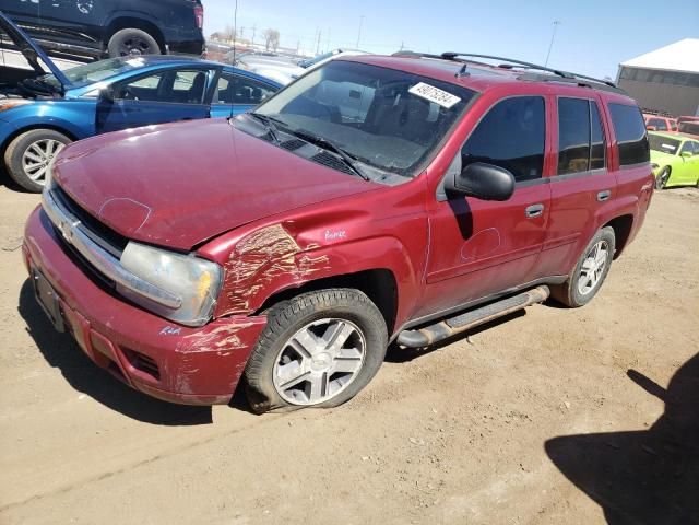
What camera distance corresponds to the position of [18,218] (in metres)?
5.08

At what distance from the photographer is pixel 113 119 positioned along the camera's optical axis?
234 inches

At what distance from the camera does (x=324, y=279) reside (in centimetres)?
279

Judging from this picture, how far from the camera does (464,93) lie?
3.31m

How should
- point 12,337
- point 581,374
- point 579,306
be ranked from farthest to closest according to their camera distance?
point 579,306, point 581,374, point 12,337

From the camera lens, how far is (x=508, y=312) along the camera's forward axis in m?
4.01

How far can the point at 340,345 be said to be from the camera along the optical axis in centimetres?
294

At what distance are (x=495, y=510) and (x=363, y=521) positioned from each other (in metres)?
0.67

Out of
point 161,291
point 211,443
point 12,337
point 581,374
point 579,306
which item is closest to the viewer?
point 161,291

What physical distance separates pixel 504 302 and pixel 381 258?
1570 millimetres

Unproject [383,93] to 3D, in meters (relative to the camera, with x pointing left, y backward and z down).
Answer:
(-0.22, -3.49, -1.06)

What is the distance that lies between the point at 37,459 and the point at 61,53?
9.53m

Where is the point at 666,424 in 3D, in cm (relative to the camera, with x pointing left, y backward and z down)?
(-206, -361, 105)

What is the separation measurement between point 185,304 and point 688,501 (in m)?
2.77

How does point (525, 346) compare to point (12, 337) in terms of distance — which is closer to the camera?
point (12, 337)

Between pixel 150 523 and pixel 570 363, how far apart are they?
316 centimetres

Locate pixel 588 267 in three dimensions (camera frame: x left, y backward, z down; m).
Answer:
(-2.12, -4.93, 0.04)

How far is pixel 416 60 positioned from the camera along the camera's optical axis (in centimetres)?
394

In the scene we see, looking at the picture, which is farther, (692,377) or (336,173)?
(692,377)

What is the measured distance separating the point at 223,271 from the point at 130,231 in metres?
0.44

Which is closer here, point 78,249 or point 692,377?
point 78,249

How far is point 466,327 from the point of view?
12.0ft

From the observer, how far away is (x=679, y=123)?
65.2 feet
